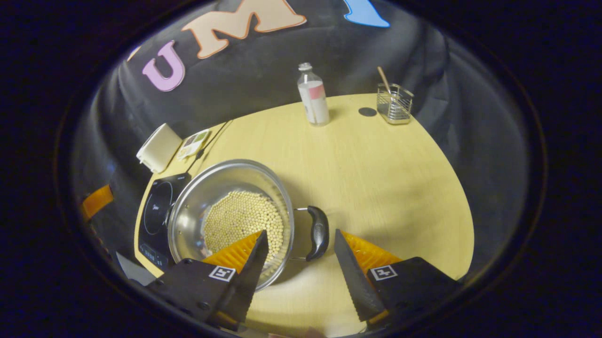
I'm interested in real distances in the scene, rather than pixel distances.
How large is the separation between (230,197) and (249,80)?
0.451 meters

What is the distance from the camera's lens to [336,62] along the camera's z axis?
1.186ft

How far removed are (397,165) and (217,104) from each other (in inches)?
25.82

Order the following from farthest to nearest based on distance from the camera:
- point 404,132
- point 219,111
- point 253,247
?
point 219,111, point 404,132, point 253,247

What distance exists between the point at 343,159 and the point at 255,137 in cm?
27.8

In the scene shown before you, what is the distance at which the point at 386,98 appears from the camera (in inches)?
12.07

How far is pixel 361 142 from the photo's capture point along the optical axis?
334 mm

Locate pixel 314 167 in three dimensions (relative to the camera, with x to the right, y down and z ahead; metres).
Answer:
(0.027, -0.015, 0.319)

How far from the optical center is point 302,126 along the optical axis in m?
0.418

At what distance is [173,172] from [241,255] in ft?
1.898

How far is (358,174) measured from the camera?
28.5 centimetres

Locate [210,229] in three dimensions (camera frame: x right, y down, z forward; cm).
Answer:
(-19.6, 13.8, 25.9)

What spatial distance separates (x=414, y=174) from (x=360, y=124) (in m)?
0.212

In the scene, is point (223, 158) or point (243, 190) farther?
point (223, 158)

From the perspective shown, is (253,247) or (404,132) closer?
(253,247)

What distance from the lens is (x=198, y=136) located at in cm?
52.5

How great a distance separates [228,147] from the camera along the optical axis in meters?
0.444

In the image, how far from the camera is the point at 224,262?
8.0 cm

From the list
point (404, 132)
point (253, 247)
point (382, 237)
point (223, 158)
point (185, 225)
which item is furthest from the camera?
point (223, 158)

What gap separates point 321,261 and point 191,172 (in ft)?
1.639

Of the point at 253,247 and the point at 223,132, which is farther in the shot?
the point at 223,132

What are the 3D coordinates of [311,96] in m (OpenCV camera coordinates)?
(0.023, -0.211, 0.316)

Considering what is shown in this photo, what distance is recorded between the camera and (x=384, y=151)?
30.2 centimetres
